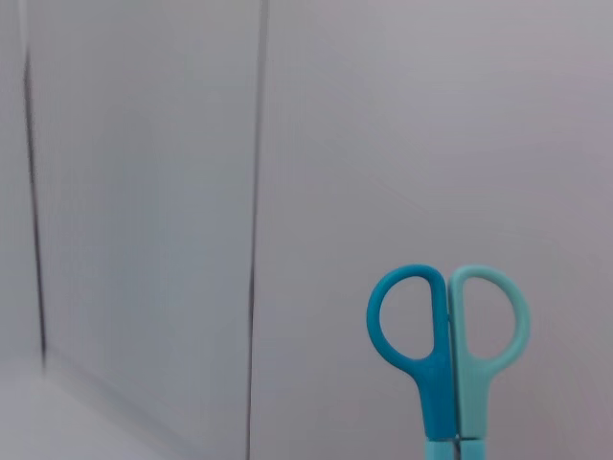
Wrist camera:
distance camera the point at (533,22)
Approximately 34.9 centimeters.
How far does the camera sit from the point at (241,370)?
Approximately 58.5 centimeters.
How far off is the point at (124,276) from whoever took this picture?
Approximately 69.1 centimeters.
